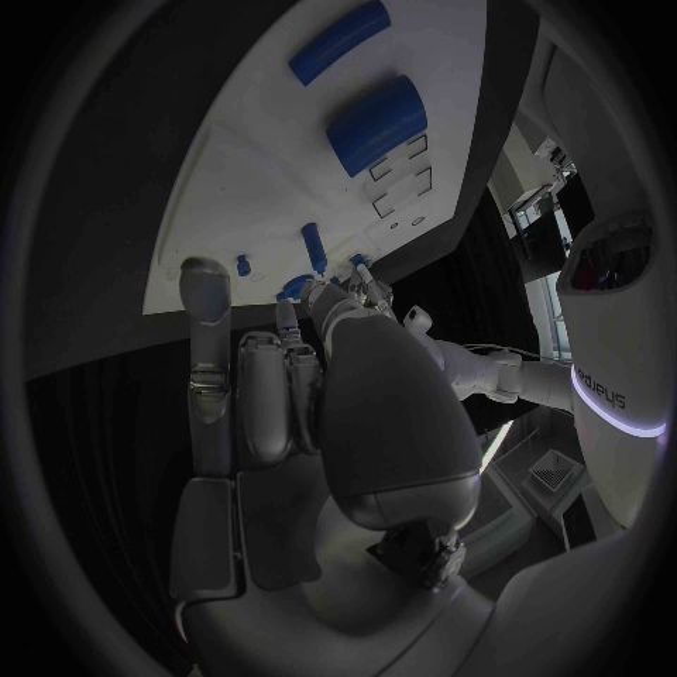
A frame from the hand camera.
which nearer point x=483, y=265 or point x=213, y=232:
Point x=213, y=232.
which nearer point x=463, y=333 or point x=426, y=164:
Point x=426, y=164.
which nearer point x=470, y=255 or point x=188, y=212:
Point x=188, y=212.
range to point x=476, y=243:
111.8 cm.
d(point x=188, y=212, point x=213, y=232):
2.9 cm.
